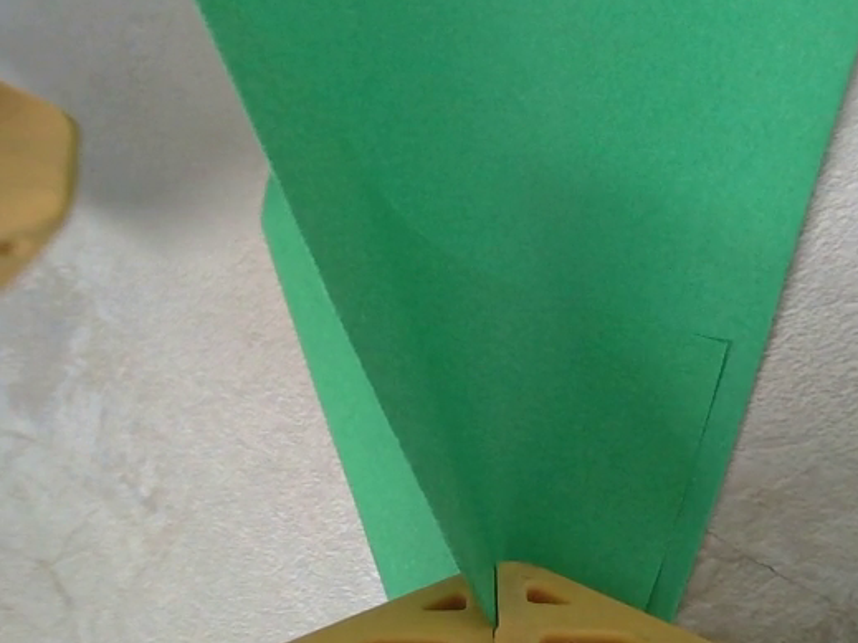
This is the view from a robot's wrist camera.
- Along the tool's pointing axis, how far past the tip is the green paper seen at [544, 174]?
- approx. 34 mm
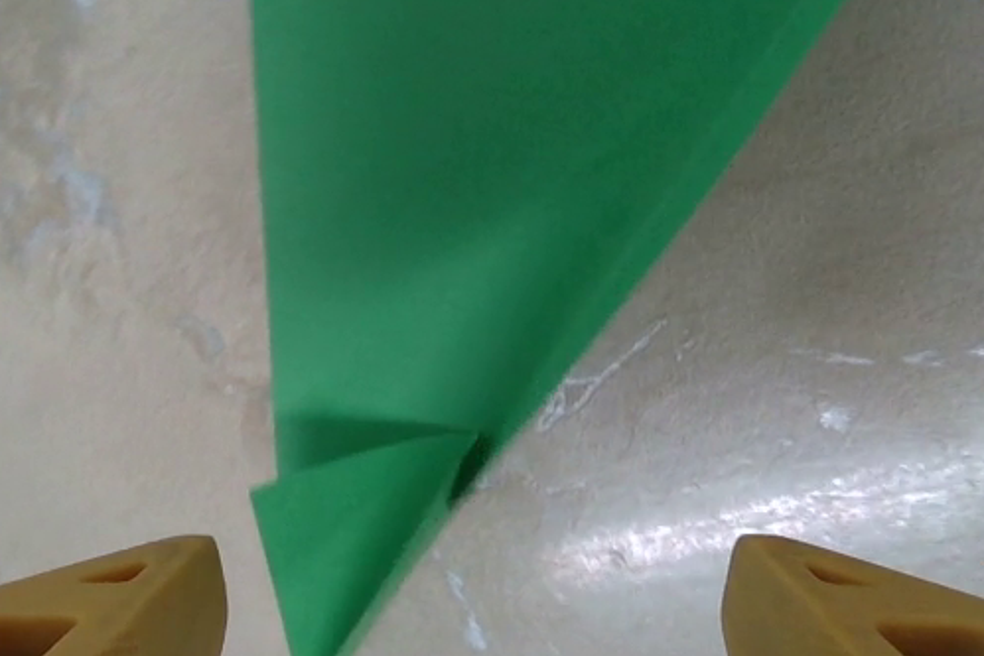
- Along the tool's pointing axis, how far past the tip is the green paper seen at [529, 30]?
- approx. 64 mm
